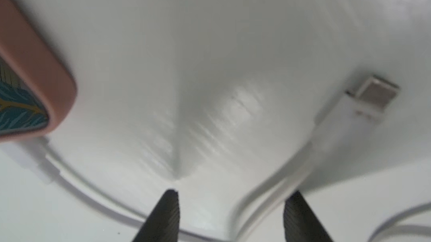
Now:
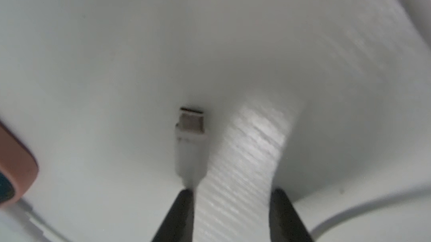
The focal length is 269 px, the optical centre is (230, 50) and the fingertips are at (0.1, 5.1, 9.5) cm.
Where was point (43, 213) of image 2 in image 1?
[62, 148]
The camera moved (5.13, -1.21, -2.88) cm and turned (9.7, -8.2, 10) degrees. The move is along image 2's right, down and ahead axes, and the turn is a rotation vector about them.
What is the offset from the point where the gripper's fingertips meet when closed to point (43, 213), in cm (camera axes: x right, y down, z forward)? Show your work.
Same point in image 1: (62, 148)
Lens distortion: small
With the camera's turn undone = (62, 148) rotated by (-9.7, 8.2, -10) degrees = (123, 220)
Parallax in x = 123 - 43 = 80 px
Pixels from centre = 123 - 230 = -107 px
Depth = (focal length * move right - pixels from centre * move ahead) / parallax = (269 * 5.13 - (-107) * (-2.88)) / 80 = (1379.97 - 308.16) / 80 = 1071.81 / 80 = 13.4 cm
Right of the camera: about -9.3 cm
Down from the camera: about 7.6 cm
From the fingertips = (right, down, depth) - fingertips = (-9.3, 7.6, 13.4) - (0.1, 5.1, 9.5) = (-9.4, 2.5, 3.9) cm
Between the fingers? no
